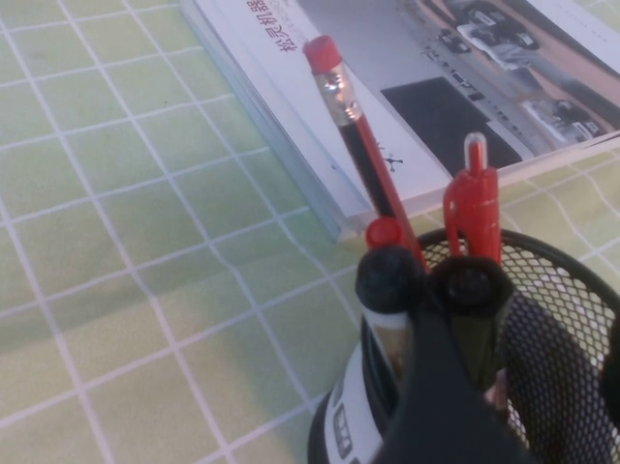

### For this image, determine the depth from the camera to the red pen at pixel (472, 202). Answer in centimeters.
17.2 cm

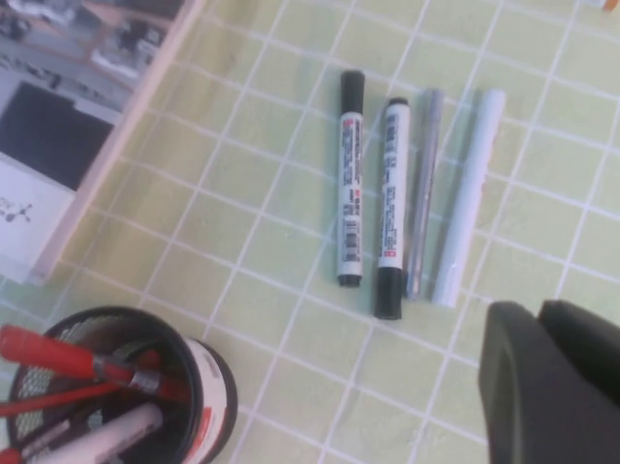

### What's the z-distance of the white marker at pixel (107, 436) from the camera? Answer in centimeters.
28.4 cm

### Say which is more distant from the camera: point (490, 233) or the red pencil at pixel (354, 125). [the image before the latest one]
point (490, 233)

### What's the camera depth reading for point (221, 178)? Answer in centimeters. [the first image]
31.6 cm

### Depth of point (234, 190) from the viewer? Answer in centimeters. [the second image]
39.3 cm

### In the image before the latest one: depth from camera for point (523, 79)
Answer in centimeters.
37.8 cm

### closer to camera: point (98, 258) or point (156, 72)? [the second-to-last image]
point (98, 258)

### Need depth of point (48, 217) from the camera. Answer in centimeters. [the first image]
28.1 cm

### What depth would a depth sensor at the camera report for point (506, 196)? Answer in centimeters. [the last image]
37.5 cm

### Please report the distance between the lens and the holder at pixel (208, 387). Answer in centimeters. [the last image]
29.8 cm

